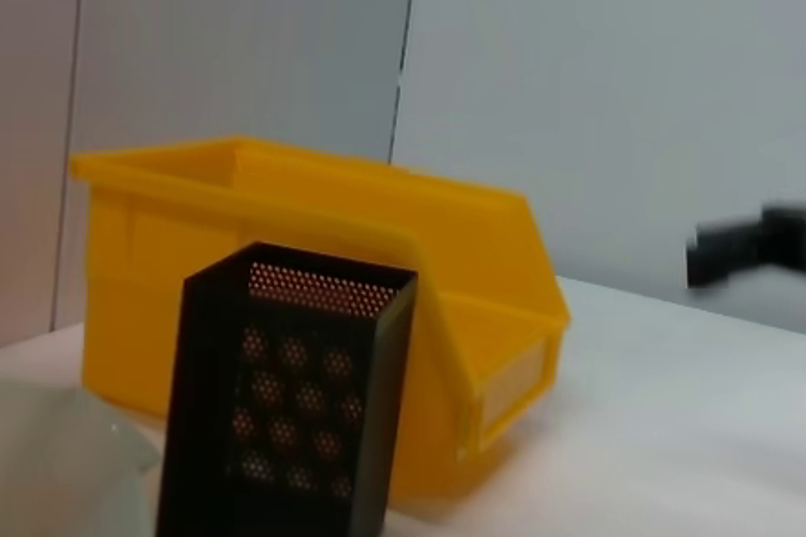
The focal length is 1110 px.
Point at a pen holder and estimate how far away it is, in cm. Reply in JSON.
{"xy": [280, 433], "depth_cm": 39.1}
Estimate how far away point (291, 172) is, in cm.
63.2
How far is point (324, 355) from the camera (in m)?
0.384
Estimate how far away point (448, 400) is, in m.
0.467
